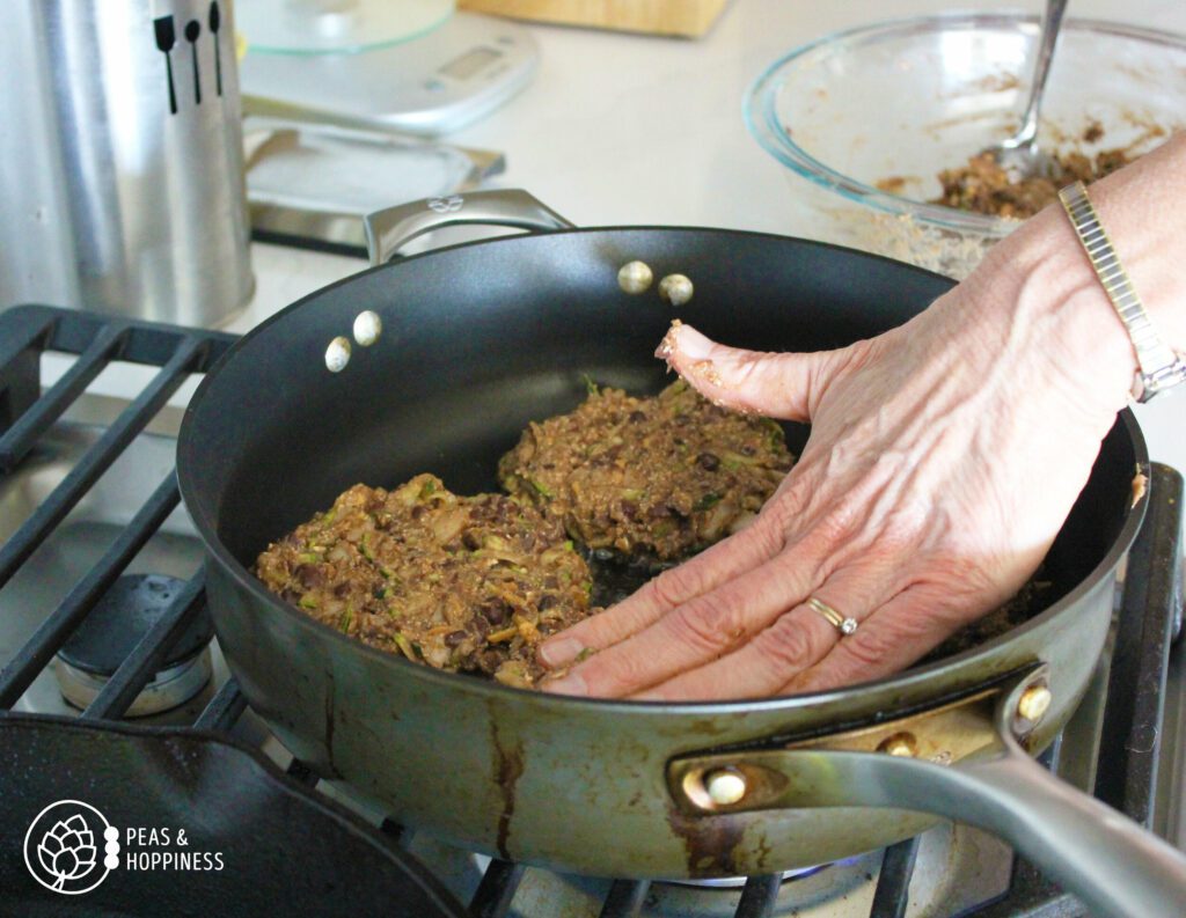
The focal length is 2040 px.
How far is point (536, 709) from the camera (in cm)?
52.7
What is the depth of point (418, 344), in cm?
76.3
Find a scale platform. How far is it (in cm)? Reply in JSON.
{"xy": [405, 78], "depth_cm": 107.7}
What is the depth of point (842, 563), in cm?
62.9
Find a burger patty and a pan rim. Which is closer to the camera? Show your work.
Burger patty: pixel (434, 577), depth: about 68.1 cm
Pan rim: pixel (604, 703), depth: about 52.3 cm
Comparison: 52.3 < 68.1
Closer: pan rim
